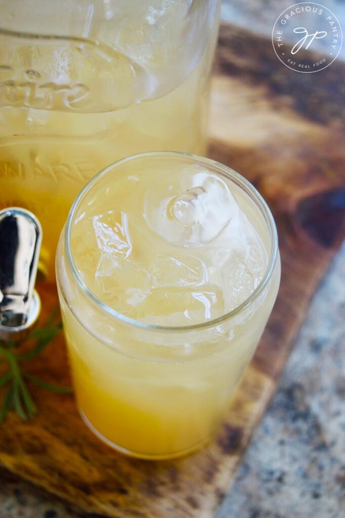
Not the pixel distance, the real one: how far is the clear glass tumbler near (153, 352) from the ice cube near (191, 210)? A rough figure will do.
2 inches

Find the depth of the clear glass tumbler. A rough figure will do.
12 inches

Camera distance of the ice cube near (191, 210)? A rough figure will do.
13 inches

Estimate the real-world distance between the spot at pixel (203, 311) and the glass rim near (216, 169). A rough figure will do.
2 inches

